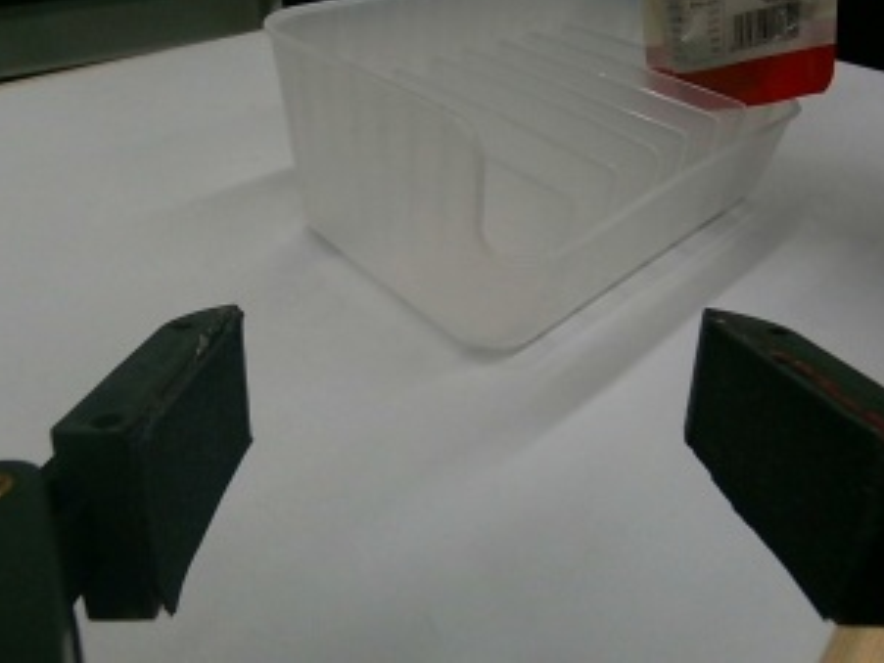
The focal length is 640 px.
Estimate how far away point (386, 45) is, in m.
0.284
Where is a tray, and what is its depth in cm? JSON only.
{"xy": [374, 136], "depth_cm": 21.7}
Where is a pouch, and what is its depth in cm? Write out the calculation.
Pixel: (738, 19)
Endpoints: (644, 32), (835, 32)
Apparent size = 835 - 644 = 191 px
True size ≈ 8.6 cm
Depth = focal length × true size / apparent size = 640 × 8.6 / 191 = 28.8 cm
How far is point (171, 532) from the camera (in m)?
0.073
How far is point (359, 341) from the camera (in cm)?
24.5
